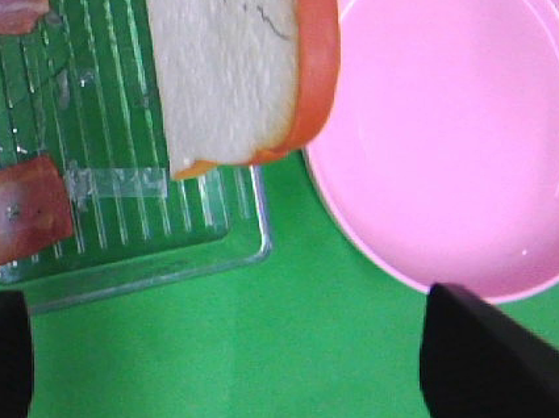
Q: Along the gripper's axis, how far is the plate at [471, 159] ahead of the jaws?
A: ~25.2 cm
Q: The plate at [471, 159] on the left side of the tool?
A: no
